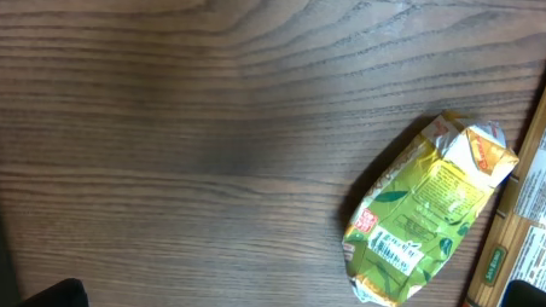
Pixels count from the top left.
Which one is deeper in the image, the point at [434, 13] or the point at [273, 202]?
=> The point at [273, 202], I'd say.
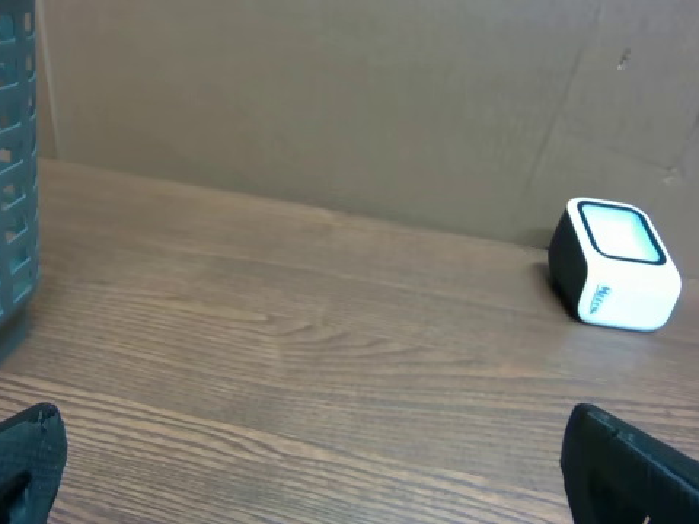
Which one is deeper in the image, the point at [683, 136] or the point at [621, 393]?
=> The point at [683, 136], I'd say.
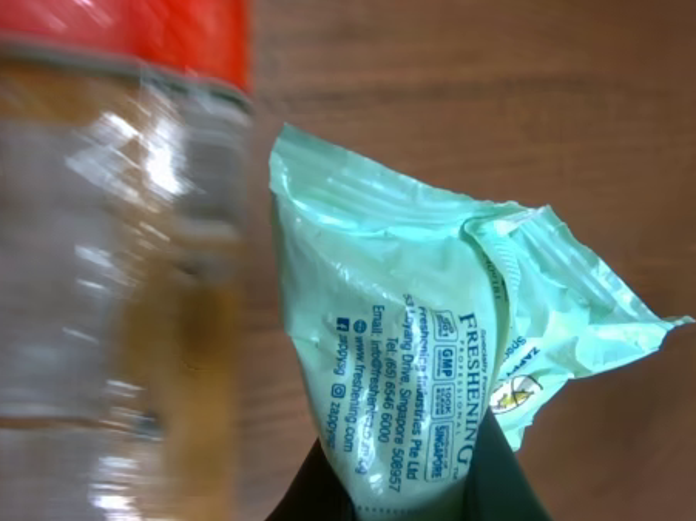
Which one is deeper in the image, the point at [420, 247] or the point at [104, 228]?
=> The point at [104, 228], I'd say.
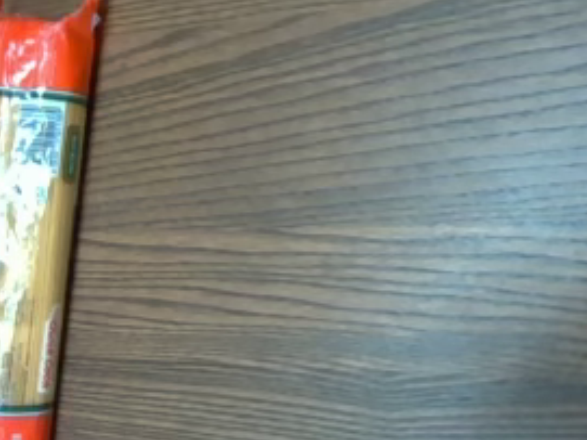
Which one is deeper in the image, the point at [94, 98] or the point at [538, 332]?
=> The point at [94, 98], I'd say.
